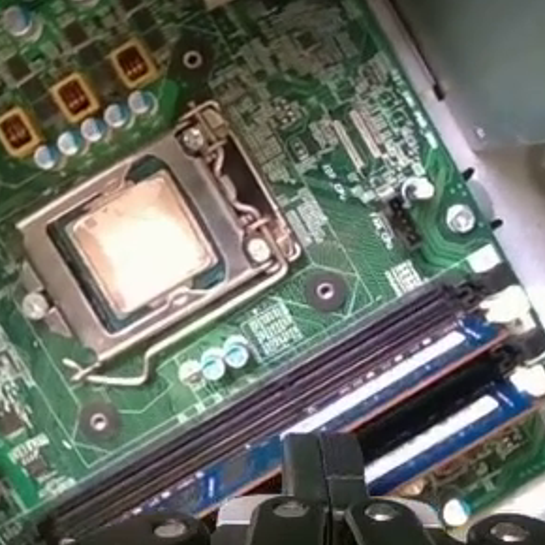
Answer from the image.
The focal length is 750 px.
Taking the CPU socket as reference, does the motherboard at (55, 188) lie to the right or left of it in the picture? Answer: Left
Is the width of the CPU socket smaller than 100 mm? Answer: Yes
